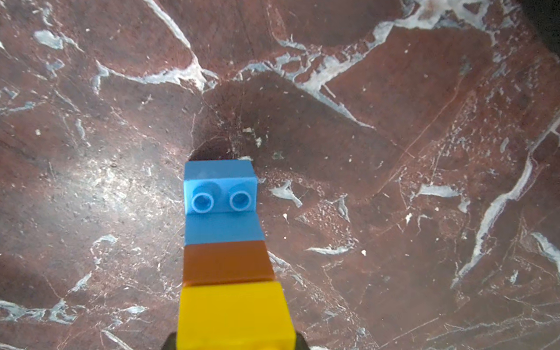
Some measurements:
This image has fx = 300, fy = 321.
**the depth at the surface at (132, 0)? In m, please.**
0.137

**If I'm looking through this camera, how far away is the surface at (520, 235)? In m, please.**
0.280

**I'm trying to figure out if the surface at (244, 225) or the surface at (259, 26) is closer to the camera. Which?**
surface at (244, 225)

